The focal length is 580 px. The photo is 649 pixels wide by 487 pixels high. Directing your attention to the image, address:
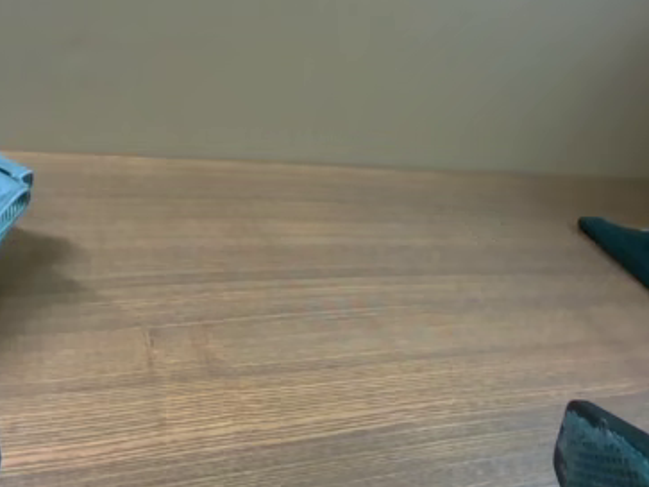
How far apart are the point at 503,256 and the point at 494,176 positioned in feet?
0.75

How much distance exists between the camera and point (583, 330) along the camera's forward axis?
50.0 centimetres

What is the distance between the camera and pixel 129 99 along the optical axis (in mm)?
564

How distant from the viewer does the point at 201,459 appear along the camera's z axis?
0.30m

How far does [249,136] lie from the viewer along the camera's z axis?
2.082ft

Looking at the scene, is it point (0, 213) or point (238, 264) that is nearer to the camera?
point (0, 213)

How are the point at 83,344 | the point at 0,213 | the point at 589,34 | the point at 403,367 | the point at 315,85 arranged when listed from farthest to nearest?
the point at 589,34 → the point at 315,85 → the point at 403,367 → the point at 83,344 → the point at 0,213

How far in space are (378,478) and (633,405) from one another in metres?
0.22

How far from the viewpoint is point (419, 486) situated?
1.053ft

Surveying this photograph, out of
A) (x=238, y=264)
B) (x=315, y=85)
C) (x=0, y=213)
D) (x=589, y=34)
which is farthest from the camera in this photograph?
(x=589, y=34)

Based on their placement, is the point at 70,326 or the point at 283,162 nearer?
the point at 70,326

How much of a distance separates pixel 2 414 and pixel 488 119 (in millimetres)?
632

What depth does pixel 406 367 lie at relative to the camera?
0.40 metres

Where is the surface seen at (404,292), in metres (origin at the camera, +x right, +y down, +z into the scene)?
(0.065, 0.040, 0.487)

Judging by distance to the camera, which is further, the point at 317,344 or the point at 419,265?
the point at 419,265

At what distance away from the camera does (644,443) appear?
0.08 metres

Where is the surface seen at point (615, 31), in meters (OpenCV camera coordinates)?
(0.359, -0.262, 0.732)

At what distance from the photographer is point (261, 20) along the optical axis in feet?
1.86

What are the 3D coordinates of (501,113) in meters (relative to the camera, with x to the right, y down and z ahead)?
(0.221, -0.164, 0.743)

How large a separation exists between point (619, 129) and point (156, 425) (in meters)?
0.77

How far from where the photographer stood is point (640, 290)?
0.59 meters

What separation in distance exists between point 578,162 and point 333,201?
424 mm

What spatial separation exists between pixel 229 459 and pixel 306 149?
0.43 meters
